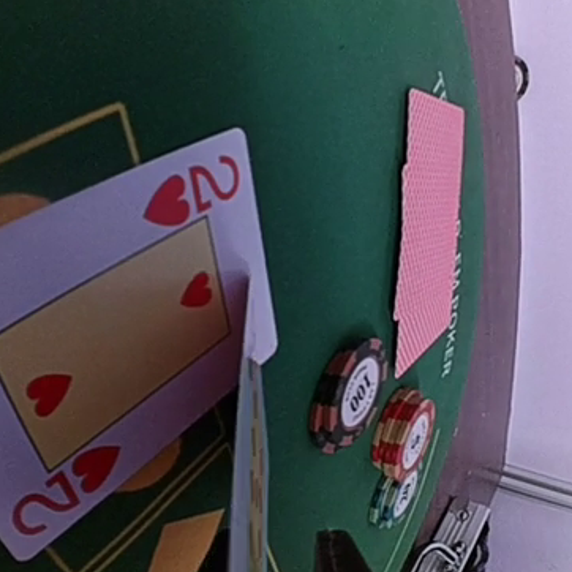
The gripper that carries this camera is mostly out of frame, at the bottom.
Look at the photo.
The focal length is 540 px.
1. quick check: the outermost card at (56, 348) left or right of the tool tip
Left
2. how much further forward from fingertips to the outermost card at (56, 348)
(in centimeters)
1.6cm
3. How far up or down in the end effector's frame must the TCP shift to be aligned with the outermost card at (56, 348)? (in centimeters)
3.7cm up
